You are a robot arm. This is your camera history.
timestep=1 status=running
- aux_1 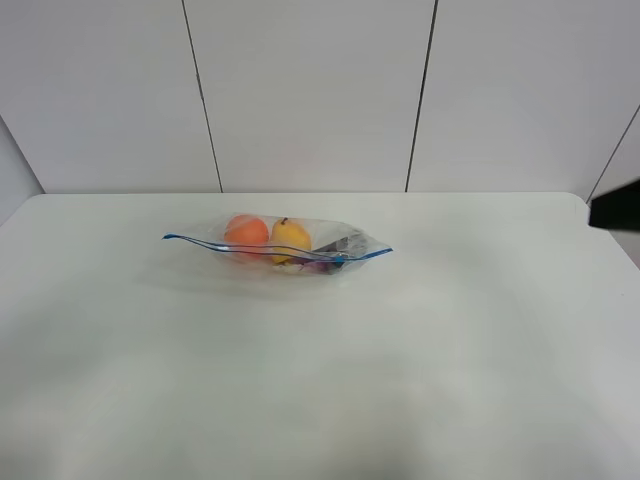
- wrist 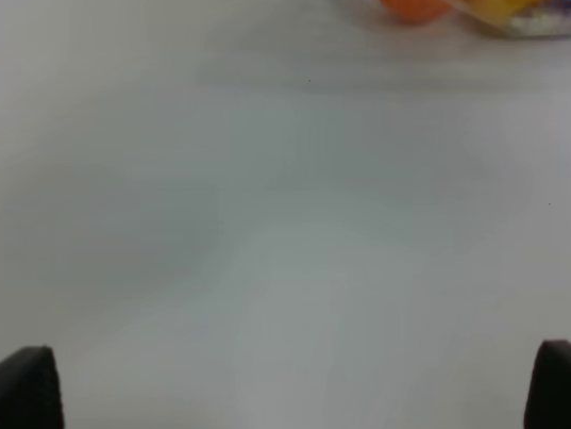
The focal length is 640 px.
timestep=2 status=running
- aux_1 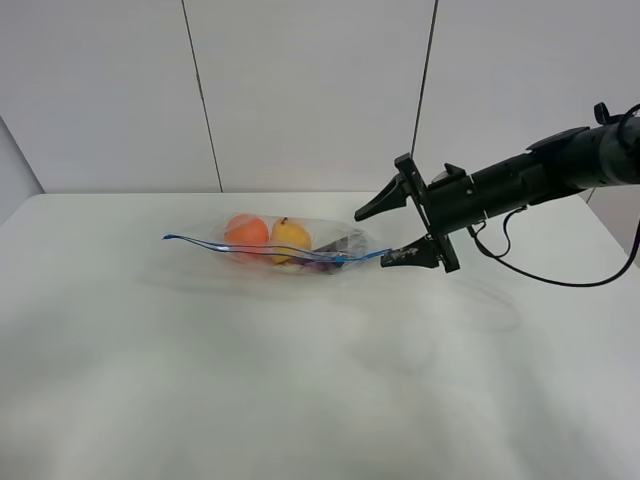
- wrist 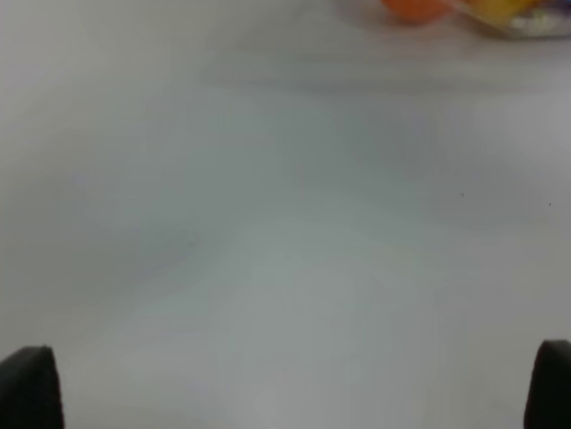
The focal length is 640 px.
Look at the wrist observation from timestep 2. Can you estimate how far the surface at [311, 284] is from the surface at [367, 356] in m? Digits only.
0.061
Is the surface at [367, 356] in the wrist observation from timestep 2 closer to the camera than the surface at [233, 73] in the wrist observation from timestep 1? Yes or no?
Yes.
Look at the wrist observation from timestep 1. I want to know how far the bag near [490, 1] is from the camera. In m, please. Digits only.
0.520
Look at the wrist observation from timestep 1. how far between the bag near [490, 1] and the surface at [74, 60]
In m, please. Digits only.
0.340
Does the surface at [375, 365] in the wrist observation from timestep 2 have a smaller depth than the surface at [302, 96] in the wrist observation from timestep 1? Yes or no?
Yes.
